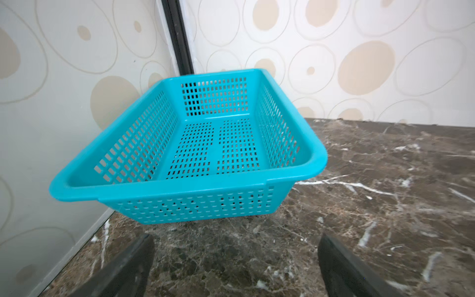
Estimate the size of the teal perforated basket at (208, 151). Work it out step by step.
Actual size ≈ 26.0 cm
Opposite edges: (75, 158), (316, 136)
Size in the image = √((316 - 75)² + (158 - 136)²) = 242 px
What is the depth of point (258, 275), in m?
0.176
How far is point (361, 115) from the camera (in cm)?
42.0
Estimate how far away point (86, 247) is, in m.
0.212
